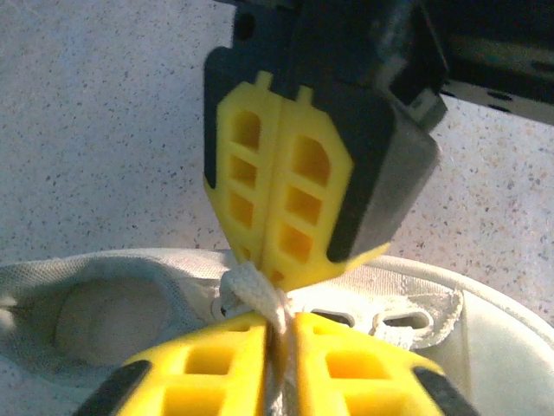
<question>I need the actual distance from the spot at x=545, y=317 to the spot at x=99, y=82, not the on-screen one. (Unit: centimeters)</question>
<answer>About 35.8 cm.</answer>
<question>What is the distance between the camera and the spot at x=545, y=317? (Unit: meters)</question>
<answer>About 0.167 m.</answer>
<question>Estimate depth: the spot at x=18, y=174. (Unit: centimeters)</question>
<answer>About 26.7 cm.</answer>
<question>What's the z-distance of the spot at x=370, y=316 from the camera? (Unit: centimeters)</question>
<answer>About 13.2 cm.</answer>
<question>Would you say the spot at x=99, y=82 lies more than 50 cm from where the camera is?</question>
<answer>Nope.</answer>
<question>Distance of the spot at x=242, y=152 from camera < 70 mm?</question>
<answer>Nope.</answer>
